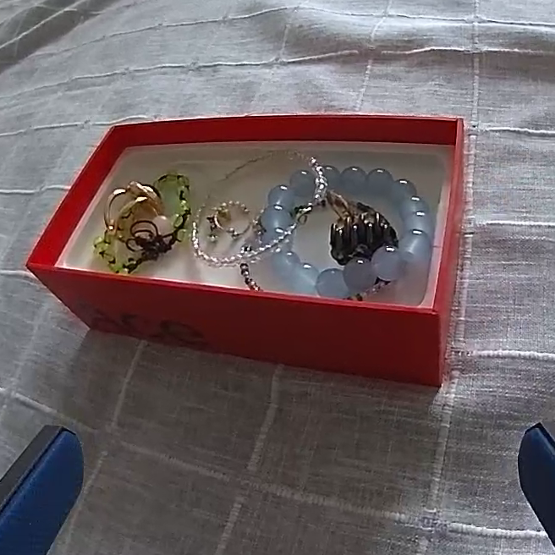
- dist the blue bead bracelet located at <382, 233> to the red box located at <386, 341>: 1.5 inches
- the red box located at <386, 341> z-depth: 6.9 inches
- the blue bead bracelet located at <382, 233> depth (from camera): 7.1 inches
